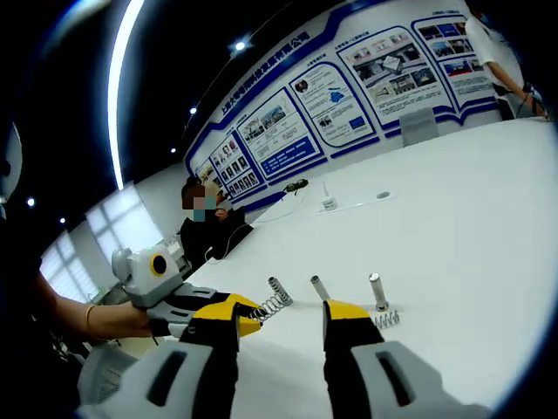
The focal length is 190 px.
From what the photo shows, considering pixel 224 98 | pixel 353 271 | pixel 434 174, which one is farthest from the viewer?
pixel 224 98

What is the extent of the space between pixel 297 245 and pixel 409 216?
280mm

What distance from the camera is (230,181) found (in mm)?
3680

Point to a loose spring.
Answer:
(385,320)

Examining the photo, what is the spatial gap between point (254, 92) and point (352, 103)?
4.787 feet

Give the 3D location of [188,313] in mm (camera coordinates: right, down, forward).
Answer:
(-98, 102, 154)

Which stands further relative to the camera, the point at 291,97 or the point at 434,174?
the point at 291,97

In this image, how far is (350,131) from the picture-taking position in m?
1.914

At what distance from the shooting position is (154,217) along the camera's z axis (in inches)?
150.15

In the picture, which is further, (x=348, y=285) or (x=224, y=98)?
(x=224, y=98)

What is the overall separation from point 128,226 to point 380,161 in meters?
4.958

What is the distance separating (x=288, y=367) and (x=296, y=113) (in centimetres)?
251.7

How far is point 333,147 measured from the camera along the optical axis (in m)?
2.162

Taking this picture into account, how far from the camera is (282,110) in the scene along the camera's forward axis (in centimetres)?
221.9

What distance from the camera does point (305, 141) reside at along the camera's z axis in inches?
91.61

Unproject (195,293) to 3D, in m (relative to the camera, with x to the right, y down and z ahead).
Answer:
(-0.110, 0.099, 0.199)

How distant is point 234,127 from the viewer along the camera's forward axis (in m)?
2.844

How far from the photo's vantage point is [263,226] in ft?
2.610
